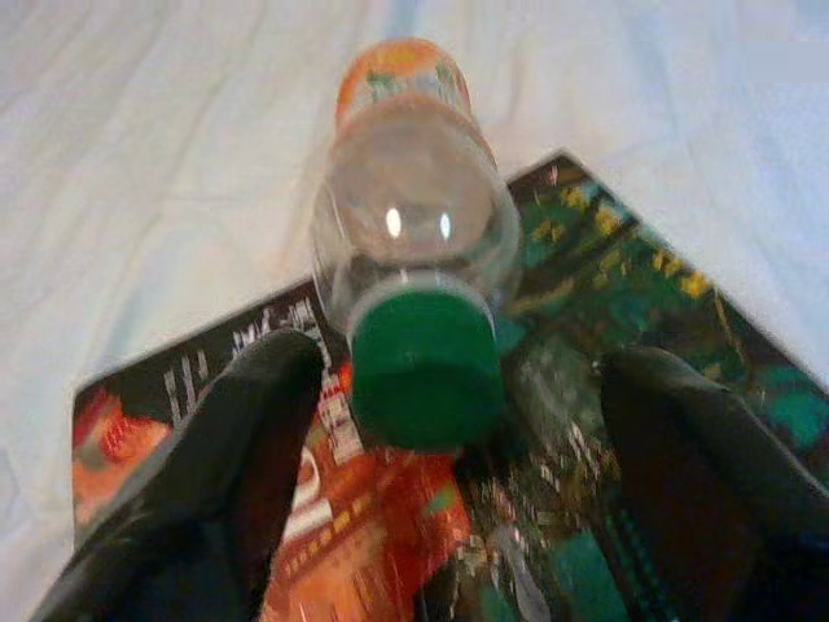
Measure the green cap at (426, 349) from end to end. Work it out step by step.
Actual size ≈ 3.3 cm
Opposite edges: (424, 291), (430, 449)
Size in the image = sqrt((430 - 424)^2 + (449 - 291)^2) = 158 px
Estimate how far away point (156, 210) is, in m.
0.287
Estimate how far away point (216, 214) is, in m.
0.270
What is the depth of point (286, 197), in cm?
26.1
